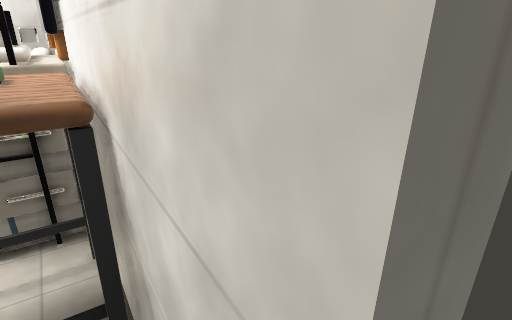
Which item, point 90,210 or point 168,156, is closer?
point 168,156

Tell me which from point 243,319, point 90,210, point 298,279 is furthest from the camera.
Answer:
point 90,210

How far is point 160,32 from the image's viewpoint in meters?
0.288

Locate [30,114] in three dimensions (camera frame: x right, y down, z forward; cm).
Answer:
(-45.9, -9.3, 64.3)

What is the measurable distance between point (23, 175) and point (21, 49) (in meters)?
0.539

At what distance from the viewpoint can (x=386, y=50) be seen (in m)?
0.102

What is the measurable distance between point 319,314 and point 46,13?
1605 mm

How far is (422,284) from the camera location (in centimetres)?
14.8

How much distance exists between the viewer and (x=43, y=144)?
4.588ft

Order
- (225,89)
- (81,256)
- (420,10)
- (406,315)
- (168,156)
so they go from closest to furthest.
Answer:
(420,10) → (406,315) → (225,89) → (168,156) → (81,256)

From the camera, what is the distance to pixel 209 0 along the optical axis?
0.646ft

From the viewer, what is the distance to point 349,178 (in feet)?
0.414

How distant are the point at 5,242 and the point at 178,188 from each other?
4.224 feet

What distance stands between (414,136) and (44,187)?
166.2 centimetres

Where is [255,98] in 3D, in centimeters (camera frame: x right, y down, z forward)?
(0.0, -3.4, 17.4)

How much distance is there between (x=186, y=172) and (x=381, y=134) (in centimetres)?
22.2

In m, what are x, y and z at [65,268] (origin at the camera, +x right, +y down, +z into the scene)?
(-0.833, 0.474, 1.381)

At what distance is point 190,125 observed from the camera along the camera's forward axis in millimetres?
268

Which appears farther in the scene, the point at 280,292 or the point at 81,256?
the point at 81,256

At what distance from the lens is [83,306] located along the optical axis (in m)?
1.191

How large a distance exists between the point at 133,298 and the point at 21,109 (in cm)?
65.3

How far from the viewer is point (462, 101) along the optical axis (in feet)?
0.370

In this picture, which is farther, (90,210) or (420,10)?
(90,210)
